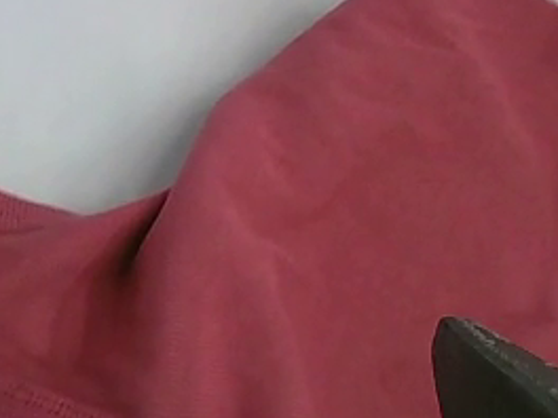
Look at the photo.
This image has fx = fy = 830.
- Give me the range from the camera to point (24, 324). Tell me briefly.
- It's about 23.3 cm away.
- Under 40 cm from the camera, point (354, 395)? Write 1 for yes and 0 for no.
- 1
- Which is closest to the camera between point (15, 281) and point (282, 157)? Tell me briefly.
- Point (15, 281), by the look of it.
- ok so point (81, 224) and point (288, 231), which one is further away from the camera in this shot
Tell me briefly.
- The more distant is point (288, 231).
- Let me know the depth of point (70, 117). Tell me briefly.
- 27.7 cm or so.
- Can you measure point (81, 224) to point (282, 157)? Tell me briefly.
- ~8.1 cm
